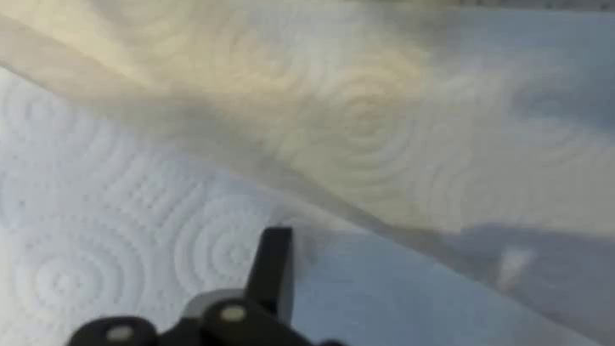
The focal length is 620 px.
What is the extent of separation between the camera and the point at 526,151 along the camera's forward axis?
0.16 m

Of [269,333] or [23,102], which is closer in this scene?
[269,333]

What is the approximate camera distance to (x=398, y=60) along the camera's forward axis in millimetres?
156

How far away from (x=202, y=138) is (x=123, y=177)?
25 millimetres

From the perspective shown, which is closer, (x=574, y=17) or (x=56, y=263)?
(x=574, y=17)

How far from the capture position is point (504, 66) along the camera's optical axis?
6.10 inches

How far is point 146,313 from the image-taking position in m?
0.19

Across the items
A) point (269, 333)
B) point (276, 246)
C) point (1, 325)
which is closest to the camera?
point (269, 333)

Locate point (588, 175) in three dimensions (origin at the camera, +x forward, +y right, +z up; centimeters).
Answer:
(16.4, 7.6, -0.1)

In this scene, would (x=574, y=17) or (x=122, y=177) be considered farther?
(x=122, y=177)

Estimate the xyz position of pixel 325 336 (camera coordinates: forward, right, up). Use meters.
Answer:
(0.181, 0.005, -0.048)

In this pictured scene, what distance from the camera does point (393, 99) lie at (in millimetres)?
160

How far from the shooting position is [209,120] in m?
0.16

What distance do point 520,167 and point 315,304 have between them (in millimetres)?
69

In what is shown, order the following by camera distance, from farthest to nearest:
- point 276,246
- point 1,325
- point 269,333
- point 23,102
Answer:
1. point 1,325
2. point 23,102
3. point 276,246
4. point 269,333

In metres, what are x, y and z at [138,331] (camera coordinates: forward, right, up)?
(0.107, -0.029, -0.027)

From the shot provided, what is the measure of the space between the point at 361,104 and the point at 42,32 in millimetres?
81

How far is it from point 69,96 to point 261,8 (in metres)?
0.06

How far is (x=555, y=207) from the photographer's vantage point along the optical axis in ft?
0.55

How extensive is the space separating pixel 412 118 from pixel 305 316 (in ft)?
0.21

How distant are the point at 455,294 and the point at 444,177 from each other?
3.7 centimetres

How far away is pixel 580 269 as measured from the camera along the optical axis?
0.17 metres

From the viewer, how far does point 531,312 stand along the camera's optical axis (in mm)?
180
